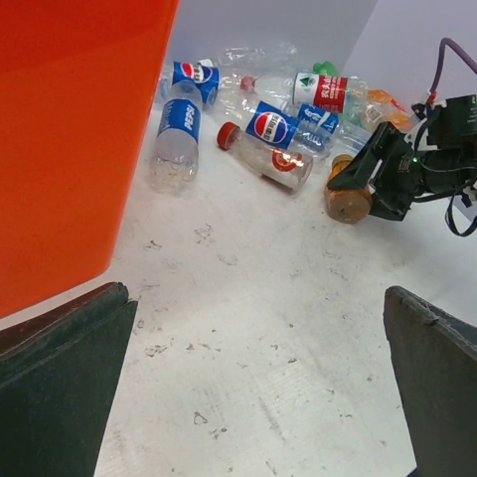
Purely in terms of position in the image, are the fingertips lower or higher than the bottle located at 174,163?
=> lower
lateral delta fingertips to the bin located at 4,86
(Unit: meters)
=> left 0.138 meters
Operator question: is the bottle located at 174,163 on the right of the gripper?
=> no
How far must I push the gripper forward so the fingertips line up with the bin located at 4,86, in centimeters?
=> 12.6 centimeters
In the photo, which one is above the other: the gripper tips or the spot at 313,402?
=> the gripper tips
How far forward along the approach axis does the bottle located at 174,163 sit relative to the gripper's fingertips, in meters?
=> 0.339 meters
